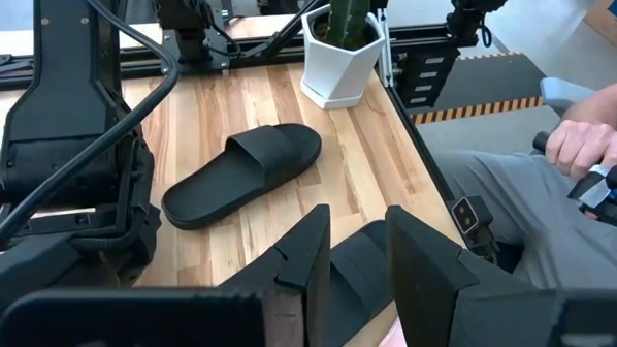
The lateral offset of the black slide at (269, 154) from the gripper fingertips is 10.3 centimetres to the left.
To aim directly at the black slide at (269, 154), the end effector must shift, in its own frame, down.
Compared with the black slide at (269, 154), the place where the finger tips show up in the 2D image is lower.
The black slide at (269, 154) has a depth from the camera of 48.8 centimetres.
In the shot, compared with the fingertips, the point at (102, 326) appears lower.
